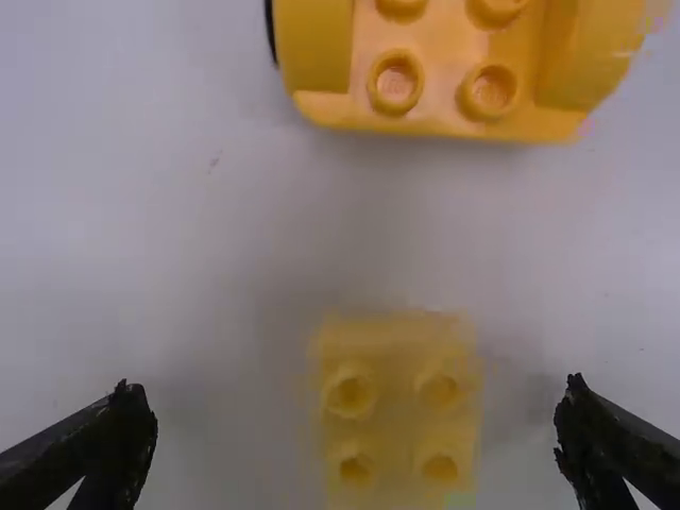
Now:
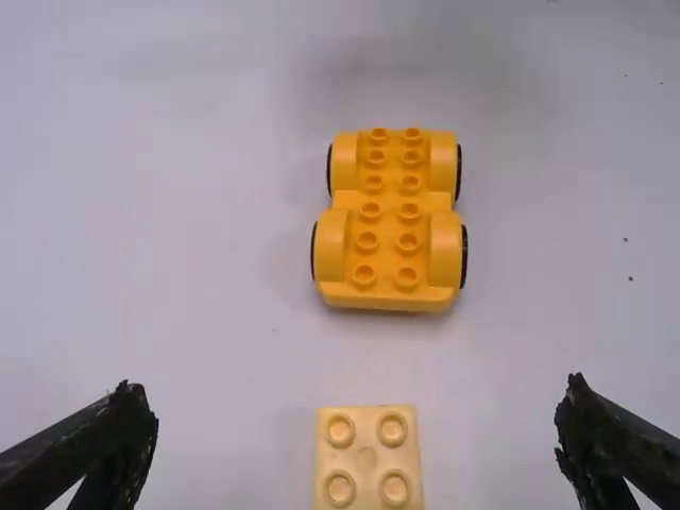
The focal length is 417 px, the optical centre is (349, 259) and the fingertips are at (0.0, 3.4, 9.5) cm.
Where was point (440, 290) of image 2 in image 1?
[557, 118]
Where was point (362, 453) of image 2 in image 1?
[390, 420]
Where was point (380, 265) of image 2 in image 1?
[434, 51]
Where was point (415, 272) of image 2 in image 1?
[514, 80]
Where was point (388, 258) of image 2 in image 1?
[452, 33]
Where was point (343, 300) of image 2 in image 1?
[349, 128]
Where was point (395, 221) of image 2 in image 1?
out of view
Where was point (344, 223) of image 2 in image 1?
out of view
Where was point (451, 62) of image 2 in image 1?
out of view
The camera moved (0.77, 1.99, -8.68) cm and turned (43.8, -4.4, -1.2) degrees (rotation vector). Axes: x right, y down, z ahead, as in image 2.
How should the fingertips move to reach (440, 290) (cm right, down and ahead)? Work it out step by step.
In image 1: (557, 118)
Lens distortion: small
Corrected for the turn = (557, 118) rotated by (-43.8, 4.4, 1.2) degrees = (611, 461)
Disparity in x = 611 - 440 = 171 px
Pixels from centre = 611 - 349 = 262 px
Depth = (focal length * move right - pixels from centre * move ahead) / disparity = (417 * 0.77 - 262 * (-8.68)) / 171 = (321.09 - (-2274.16)) / 171 = 2595.25 / 171 = 15.2 cm
Right of the camera = (x - centre x) * depth / focal length = (440 - 349) * 15.2 / 417 = 3.3 cm
Down from the camera = (y - centre y) * depth / focal length = (290 - 259) * 15.2 / 417 = 1.1 cm
From the fingertips = (right, down, depth) - fingertips = (3.3, 1.1, 15.2) - (0.0, 3.4, 9.5) = (3.3, -2.3, 5.7) cm
Between the fingers? no
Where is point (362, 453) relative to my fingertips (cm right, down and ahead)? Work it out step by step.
In image 1: (390, 420)
Lens distortion: small
Corrected for the turn = (390, 420) rotated by (-43.8, 4.4, 1.2) degrees = (482, 1168)
Disparity in y = 1168 - 453 = 715 px
Pixels from centre = 1168 - 259 = 909 px
Depth = (focal length * move down - pixels from centre * move ahead) / disparity = (417 * 1.99 - 909 * (-8.68)) / 715 = (829.83 - (-7890.12)) / 715 = 8719.95 / 715 = 12.2 cm
Right of the camera = (x - centre x) * depth / focal length = (362 - 349) * 12.2 / 417 = 0.4 cm
Down from the camera = (y - centre y) * depth / focal length = (453 - 259) * 12.2 / 417 = 5.7 cm
From the fingertips = (right, down, depth) - fingertips = (0.4, 5.7, 12.2) - (0.0, 3.4, 9.5) = (0.4, 2.3, 2.7) cm
Between the fingers? no
